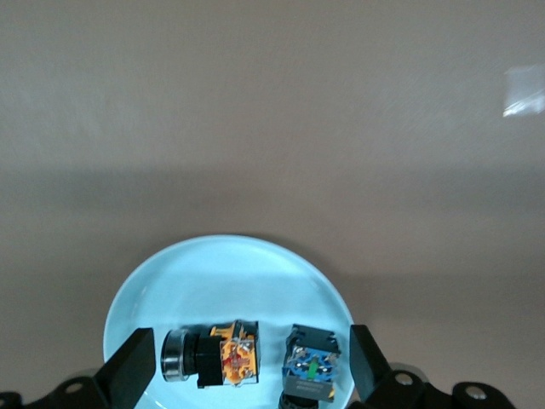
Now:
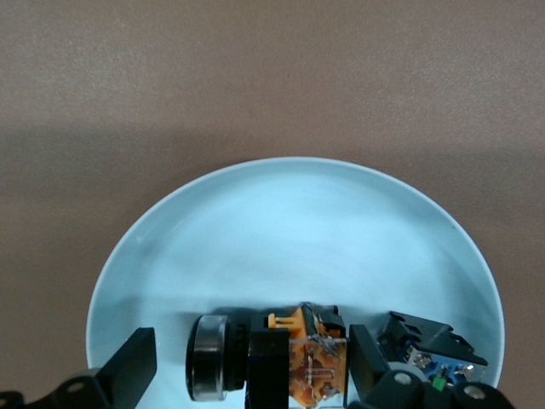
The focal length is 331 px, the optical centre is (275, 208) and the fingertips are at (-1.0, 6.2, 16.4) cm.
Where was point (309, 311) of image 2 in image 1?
[239, 325]
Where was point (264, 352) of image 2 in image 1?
[205, 350]
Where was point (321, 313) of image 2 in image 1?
[246, 326]
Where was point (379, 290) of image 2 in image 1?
[286, 312]
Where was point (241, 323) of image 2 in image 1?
[195, 333]
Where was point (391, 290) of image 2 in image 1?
[292, 311]
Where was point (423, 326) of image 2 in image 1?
[310, 332]
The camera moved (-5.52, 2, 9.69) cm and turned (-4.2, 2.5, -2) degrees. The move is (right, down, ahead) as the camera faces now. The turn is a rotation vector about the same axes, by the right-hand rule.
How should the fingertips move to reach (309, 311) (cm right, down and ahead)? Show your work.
Match in image 1: (239, 325)
Lens distortion: small
Without the rotation = (239, 325) rotated by (4.2, -2.5, 2) degrees = (222, 297)
Shift in x = 222 - 309 = -87 px
Pixels from centre = 222 - 275 = -53 px
Depth = (focal length × move right - pixels from centre × move ahead) / shift = (331 × (-5.52) - (-53) × 9.69) / (-87) = (-1827.12 - (-513.57)) / (-87) = -1313.55 / (-87) = 15.1 cm
Right of the camera = (x - centre x) × depth / focal length = (309 - 275) × 15.1 / 331 = 1.6 cm
Down from the camera = (y - centre y) × depth / focal length = (311 - 208) × 15.1 / 331 = 4.7 cm
From the fingertips = (right, down, depth) - fingertips = (1.6, 4.7, 15.1) - (-1.0, 6.2, 16.4) = (2.6, -1.5, -1.3) cm
Between the fingers? maybe
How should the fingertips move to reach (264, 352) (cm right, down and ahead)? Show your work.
Match in image 1: (205, 350)
Lens distortion: small
Without the rotation = (205, 350) rotated by (4.2, -2.5, 2) degrees = (188, 321)
Shift in x = 188 - 264 = -76 px
Pixels from centre = 188 - 275 = -87 px
Depth = (focal length × move right - pixels from centre × move ahead) / shift = (331 × (-5.52) - (-87) × 9.69) / (-76) = (-1827.12 - (-843.03)) / (-76) = -984.09 / (-76) = 12.9 cm
Right of the camera = (x - centre x) × depth / focal length = (264 - 275) × 12.9 / 331 = -0.4 cm
Down from the camera = (y - centre y) × depth / focal length = (352 - 208) × 12.9 / 331 = 5.6 cm
From the fingertips = (right, down, depth) - fingertips = (-0.4, 5.6, 12.9) - (-1.0, 6.2, 16.4) = (0.6, -0.6, -3.5) cm
Between the fingers? maybe
